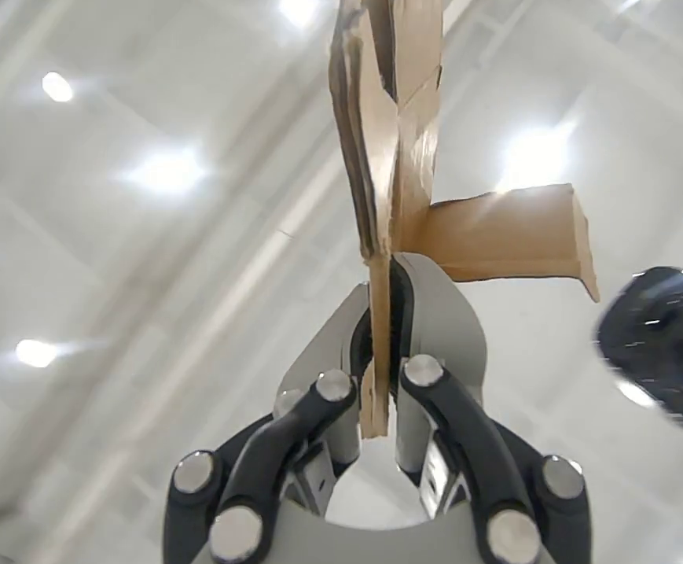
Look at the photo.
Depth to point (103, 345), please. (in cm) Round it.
426cm
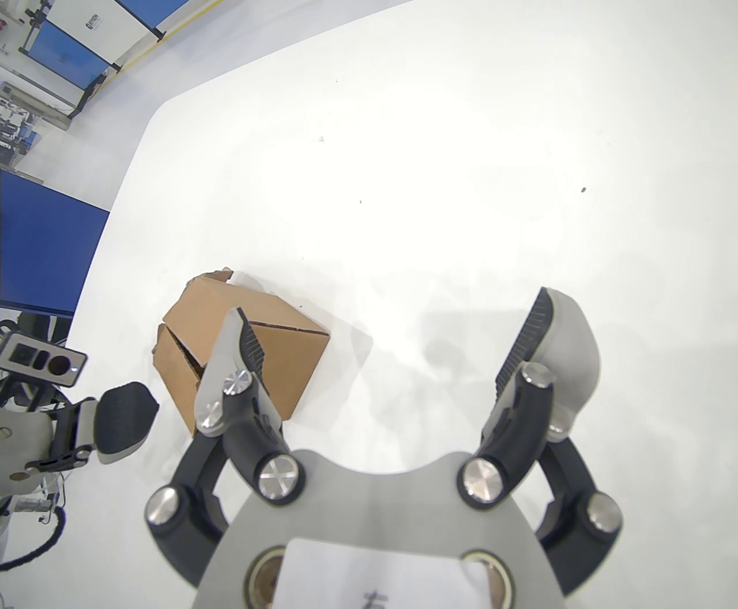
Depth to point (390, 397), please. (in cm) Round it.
20cm
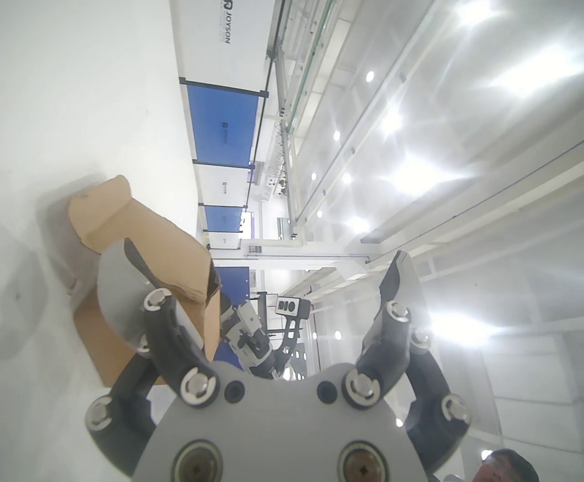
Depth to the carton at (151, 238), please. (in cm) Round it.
15cm
